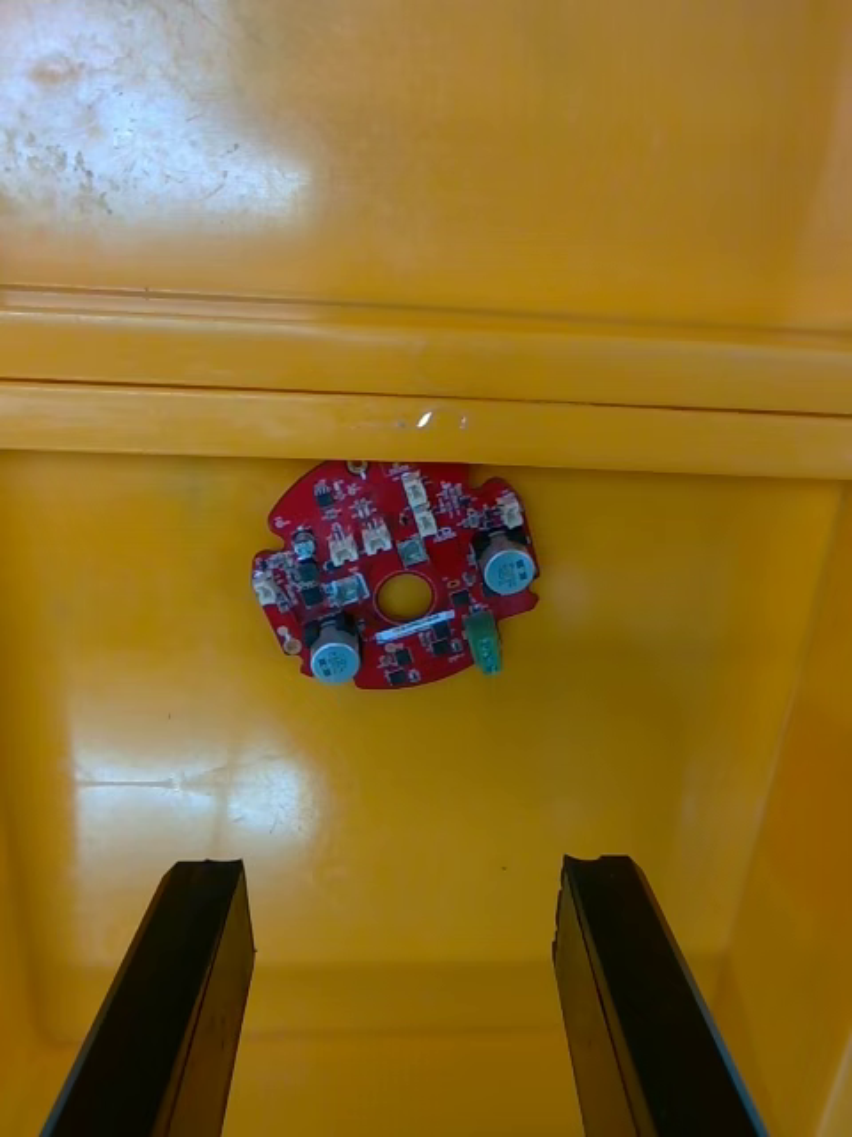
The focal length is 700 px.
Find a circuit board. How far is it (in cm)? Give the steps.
Position in the image: (338, 539)
Edge pixels: (252, 572), (531, 579)
Apparent size = √((531 − 252)² + (579 − 572)²) = 279 px
True size ≈ 8.8 cm
Depth = focal length × true size ÷ apparent size = 700 × 8.8 ÷ 279 = 22.1 cm
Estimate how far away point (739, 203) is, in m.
0.210
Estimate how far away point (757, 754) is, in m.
0.274
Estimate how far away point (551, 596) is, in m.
0.246
